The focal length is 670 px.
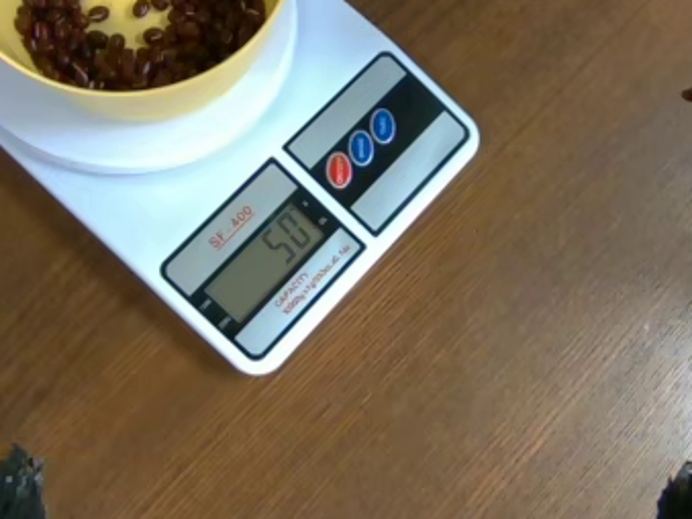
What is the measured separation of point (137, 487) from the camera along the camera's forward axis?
0.883 ft

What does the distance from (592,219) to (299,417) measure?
0.166 metres

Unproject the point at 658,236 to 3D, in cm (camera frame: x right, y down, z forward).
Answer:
(15.1, -1.1, 31.5)

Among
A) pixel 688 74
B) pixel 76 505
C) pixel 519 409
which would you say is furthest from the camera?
pixel 688 74

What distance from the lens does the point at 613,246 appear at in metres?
0.312

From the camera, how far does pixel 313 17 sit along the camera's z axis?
0.302 metres

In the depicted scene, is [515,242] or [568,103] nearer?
[515,242]

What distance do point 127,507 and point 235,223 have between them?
12.3 cm

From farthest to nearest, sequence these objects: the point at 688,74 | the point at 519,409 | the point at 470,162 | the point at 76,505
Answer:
the point at 688,74, the point at 470,162, the point at 519,409, the point at 76,505

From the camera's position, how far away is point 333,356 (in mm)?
289

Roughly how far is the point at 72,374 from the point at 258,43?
156mm

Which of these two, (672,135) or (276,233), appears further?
(672,135)

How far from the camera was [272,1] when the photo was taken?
25.7cm

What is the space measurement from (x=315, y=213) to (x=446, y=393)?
0.317 ft

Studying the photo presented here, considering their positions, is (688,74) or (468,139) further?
(688,74)

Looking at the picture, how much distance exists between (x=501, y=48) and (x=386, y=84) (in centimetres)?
7.4

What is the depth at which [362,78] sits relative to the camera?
298 millimetres

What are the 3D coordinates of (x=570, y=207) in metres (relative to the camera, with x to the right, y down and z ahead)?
(0.108, -0.025, 0.315)

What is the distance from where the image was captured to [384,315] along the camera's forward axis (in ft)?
0.968

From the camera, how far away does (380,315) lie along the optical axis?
0.295 m

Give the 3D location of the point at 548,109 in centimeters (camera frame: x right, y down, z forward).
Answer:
(10.0, -7.4, 32.7)

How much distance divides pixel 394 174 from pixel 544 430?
13.0 centimetres

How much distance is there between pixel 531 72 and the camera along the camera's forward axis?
1.085ft
